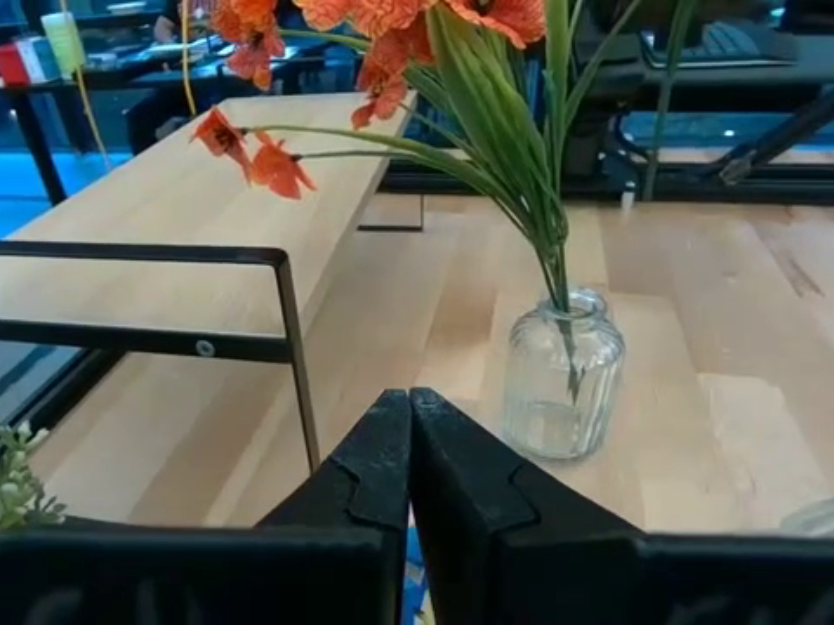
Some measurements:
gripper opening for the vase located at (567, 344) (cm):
6.0
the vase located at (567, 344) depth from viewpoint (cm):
30.3
